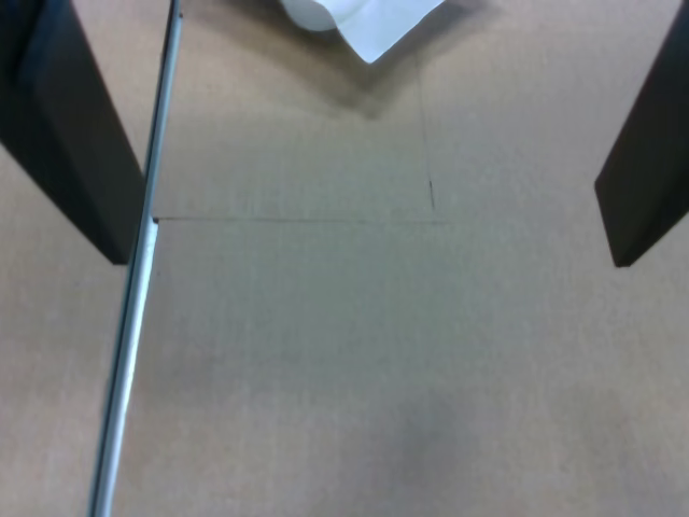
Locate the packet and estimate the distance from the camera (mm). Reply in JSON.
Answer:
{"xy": [366, 21], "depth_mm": 183}

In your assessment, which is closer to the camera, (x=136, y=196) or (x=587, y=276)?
(x=136, y=196)

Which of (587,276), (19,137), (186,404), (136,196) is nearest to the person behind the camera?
(19,137)

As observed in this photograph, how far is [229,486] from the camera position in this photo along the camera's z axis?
5.24 inches

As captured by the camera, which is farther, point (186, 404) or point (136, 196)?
point (186, 404)

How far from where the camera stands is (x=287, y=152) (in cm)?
18.3

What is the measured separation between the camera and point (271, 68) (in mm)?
201

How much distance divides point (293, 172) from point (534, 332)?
7.5 cm

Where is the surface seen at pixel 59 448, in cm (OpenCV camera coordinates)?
(-5.8, 3.8, 13.5)

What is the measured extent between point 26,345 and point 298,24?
0.395 ft

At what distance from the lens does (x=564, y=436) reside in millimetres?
145

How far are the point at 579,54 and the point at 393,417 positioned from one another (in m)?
0.14

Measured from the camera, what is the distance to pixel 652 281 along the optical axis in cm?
16.9

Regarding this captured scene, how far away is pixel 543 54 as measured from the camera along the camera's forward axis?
21.6 centimetres

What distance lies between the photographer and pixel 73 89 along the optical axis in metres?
0.09

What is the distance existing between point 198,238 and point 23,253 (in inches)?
1.59

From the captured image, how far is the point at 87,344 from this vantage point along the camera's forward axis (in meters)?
0.15

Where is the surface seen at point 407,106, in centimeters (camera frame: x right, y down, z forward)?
(1.8, -4.5, 19.7)
